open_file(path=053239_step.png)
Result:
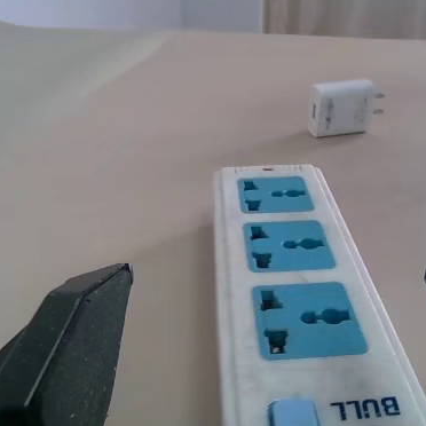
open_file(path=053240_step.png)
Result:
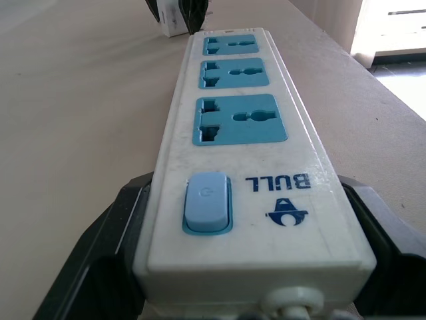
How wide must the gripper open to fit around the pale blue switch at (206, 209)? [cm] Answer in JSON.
{"estimate_cm": 1.0}
